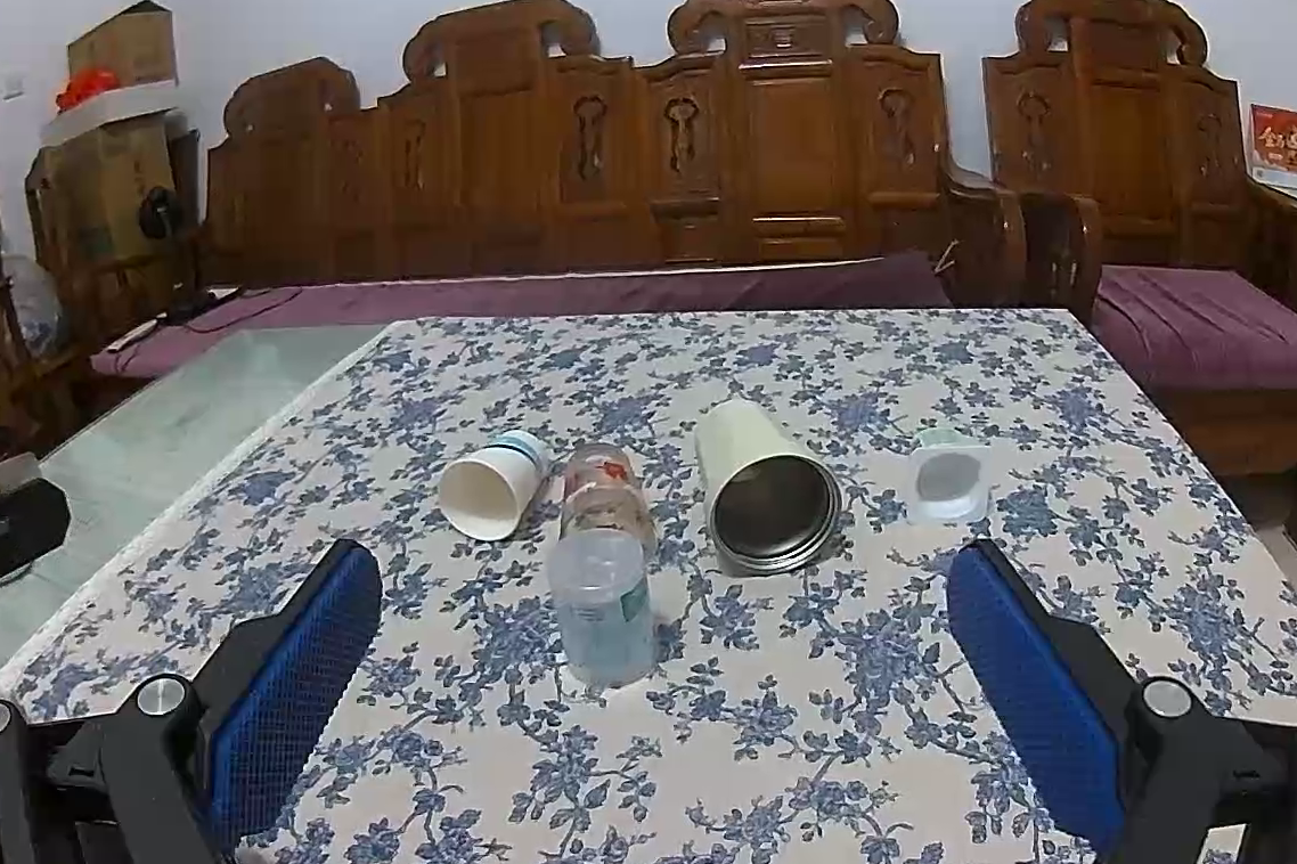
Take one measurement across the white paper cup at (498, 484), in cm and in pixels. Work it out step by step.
True span ≈ 6.4 cm
Edges: (461, 458), (530, 507)
Span in the image = √((530 − 461)² + (507 − 458)²) = 85 px
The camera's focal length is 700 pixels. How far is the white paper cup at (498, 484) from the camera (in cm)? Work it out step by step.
Depth = focal length × true span / span in the image = 700 × 6.4 / 85 = 52.7 cm
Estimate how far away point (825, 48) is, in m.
1.44
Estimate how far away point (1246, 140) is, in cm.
121.9
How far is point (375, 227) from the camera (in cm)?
174.9
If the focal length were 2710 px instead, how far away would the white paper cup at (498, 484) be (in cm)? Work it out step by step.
Depth = focal length × true span / span in the image = 2710 × 6.4 / 85 = 204.0 cm
